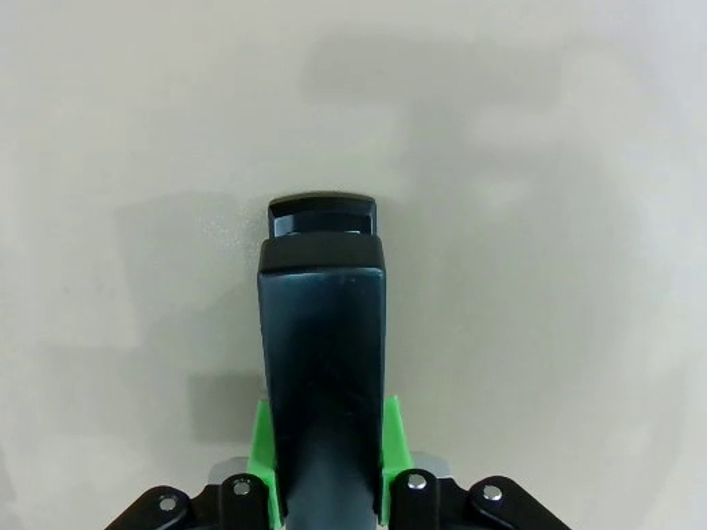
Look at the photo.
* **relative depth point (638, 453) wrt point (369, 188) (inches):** 1.4
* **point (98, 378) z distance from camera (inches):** 6.3
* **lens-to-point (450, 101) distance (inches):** 5.8
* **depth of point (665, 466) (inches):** 7.5
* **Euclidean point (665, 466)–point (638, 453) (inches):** 1.0
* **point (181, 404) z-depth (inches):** 6.4
